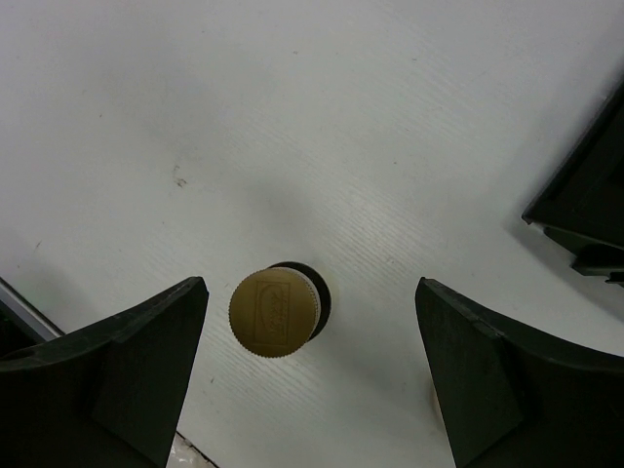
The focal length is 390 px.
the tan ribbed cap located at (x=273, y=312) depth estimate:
116 mm
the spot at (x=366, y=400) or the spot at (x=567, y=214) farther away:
the spot at (x=366, y=400)
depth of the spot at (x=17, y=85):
298 mm
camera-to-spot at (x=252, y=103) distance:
284 mm
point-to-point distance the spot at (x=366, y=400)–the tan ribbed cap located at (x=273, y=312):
172 mm
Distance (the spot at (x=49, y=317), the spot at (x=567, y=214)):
347 mm
